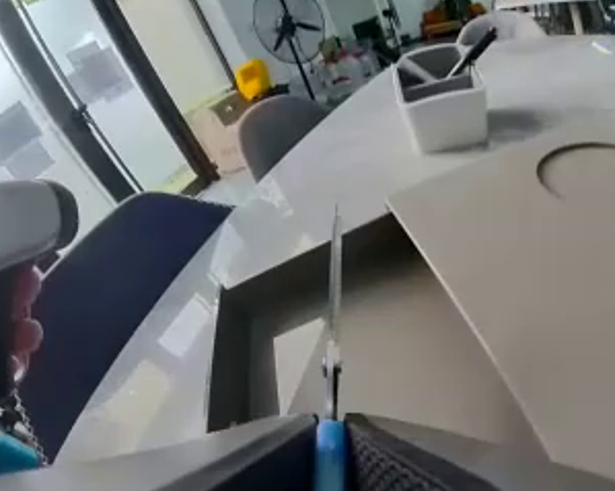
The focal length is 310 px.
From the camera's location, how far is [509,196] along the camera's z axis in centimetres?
15.3

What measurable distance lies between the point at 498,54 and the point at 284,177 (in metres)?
0.551

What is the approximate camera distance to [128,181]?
232.6 centimetres

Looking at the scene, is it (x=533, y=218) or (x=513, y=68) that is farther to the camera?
(x=513, y=68)

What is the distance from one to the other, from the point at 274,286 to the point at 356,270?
6.0 cm

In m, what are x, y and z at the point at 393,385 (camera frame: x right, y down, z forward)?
(0.045, 0.075, 0.151)

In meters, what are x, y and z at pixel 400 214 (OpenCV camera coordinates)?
(0.055, -0.019, 0.180)

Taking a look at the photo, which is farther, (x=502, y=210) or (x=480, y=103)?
(x=480, y=103)

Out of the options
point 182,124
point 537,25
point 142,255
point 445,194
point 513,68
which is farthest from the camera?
point 182,124

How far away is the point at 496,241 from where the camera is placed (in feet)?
0.442

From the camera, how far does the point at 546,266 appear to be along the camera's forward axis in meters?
0.114

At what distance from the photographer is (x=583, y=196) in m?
0.130

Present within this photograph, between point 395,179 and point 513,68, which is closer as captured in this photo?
point 395,179

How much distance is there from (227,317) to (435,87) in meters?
0.323

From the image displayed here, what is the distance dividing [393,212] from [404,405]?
11.3 centimetres

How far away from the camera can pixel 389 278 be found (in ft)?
0.662

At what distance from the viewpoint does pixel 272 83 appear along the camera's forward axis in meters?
3.111

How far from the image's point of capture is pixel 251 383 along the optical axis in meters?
0.190

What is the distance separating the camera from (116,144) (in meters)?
2.242

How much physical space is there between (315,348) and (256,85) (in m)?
3.179

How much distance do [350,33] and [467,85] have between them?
5881 millimetres

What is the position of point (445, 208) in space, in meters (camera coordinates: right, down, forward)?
(0.079, -0.022, 0.168)

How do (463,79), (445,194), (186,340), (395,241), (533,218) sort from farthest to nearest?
(463,79)
(186,340)
(395,241)
(445,194)
(533,218)
